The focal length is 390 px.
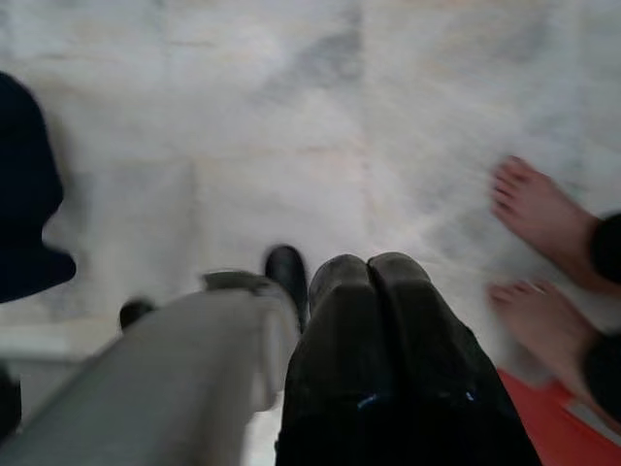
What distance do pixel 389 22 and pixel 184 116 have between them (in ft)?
1.179

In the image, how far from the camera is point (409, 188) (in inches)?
24.52

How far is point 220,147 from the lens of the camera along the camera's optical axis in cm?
63.2

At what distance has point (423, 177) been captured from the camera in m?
0.622

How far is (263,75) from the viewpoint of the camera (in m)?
0.624

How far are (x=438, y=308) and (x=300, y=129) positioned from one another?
0.583 meters

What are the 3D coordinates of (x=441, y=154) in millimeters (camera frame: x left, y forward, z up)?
(-207, 620, 114)

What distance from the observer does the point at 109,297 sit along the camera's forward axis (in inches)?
25.21

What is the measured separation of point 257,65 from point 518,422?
644 mm

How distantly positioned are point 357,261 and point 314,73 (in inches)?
23.06

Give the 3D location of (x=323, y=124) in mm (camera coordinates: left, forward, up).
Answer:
(-20, 622, 162)

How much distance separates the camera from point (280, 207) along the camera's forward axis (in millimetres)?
629

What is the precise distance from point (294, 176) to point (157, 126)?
24.1cm

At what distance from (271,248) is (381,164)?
22.2 cm

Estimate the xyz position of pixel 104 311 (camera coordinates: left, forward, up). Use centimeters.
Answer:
(34.2, 64.1, -14.1)

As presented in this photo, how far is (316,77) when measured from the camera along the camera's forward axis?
0.620 meters

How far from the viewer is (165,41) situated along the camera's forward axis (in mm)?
635

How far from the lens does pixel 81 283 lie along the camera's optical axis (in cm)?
64.1
